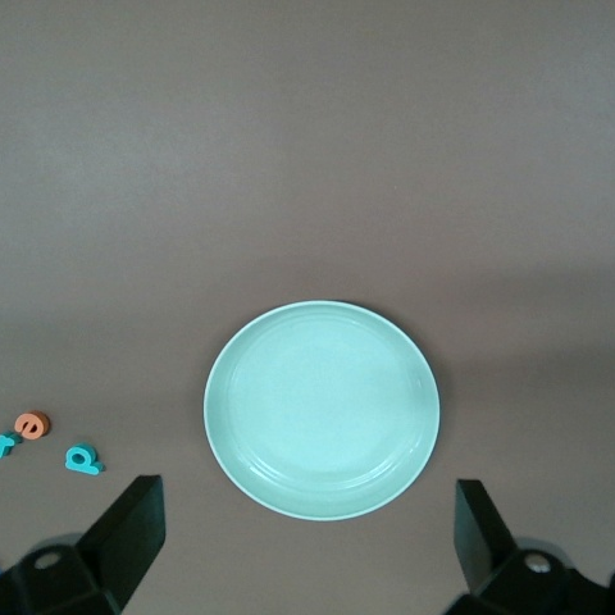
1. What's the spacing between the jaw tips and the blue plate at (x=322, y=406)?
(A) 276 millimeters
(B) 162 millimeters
A
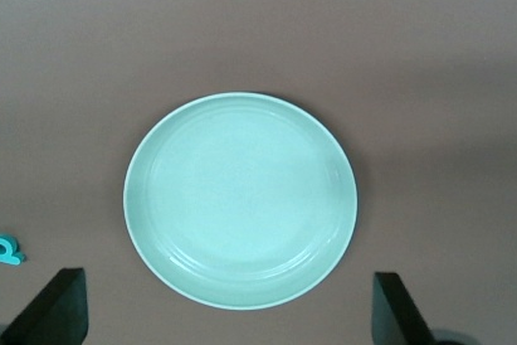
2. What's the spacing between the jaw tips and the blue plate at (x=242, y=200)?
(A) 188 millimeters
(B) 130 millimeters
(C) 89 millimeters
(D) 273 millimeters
D
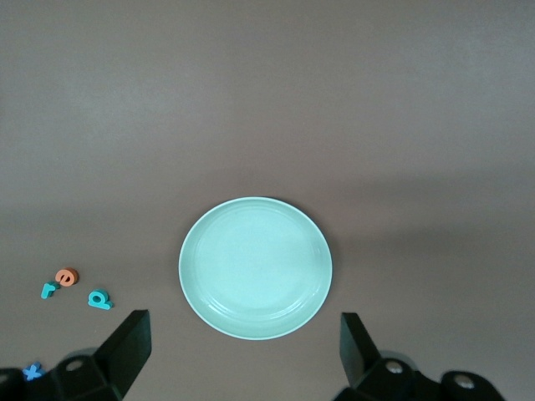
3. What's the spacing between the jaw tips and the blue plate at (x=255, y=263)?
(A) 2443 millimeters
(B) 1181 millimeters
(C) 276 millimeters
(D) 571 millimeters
C
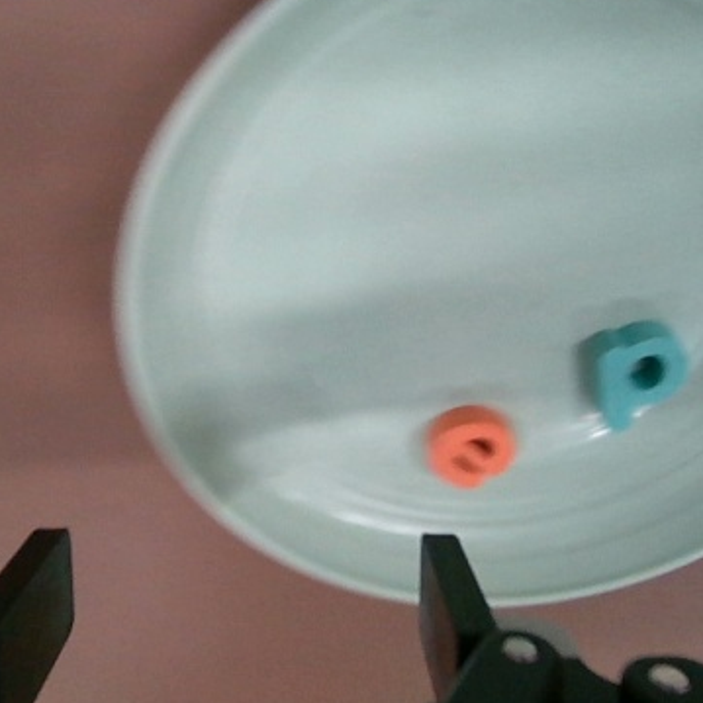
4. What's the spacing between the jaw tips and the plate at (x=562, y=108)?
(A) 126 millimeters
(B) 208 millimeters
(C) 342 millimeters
A
